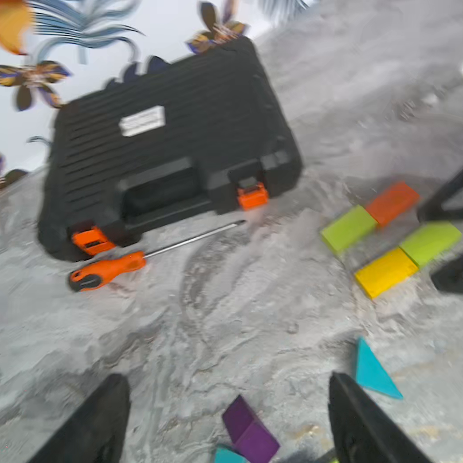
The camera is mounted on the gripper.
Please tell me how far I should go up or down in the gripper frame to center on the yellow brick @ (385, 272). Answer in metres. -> down 0.109
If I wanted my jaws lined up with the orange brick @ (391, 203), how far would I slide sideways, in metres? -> right 0.203
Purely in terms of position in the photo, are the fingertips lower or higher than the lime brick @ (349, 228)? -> lower
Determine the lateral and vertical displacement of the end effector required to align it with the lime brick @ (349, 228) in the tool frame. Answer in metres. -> right 0.149 / down 0.084
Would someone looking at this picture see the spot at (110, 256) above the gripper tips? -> yes
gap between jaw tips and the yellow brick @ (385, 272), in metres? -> 0.296
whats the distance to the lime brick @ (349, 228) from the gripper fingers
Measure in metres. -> 0.314
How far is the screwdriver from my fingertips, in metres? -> 0.357
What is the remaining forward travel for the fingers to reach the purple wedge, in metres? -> 0.108
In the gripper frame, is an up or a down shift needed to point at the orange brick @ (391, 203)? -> down
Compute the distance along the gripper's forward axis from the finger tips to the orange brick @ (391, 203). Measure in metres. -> 0.278
